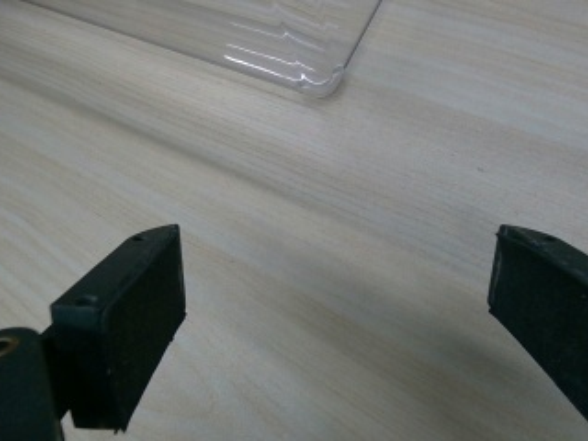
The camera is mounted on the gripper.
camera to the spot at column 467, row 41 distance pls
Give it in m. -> roughly 0.146 meters
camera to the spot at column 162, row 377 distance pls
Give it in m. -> roughly 0.143 meters
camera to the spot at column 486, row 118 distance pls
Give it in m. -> roughly 0.137 meters
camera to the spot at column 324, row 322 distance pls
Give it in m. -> roughly 0.133 meters
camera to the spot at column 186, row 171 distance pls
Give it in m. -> roughly 0.163 meters
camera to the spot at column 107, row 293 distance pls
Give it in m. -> roughly 0.067 meters
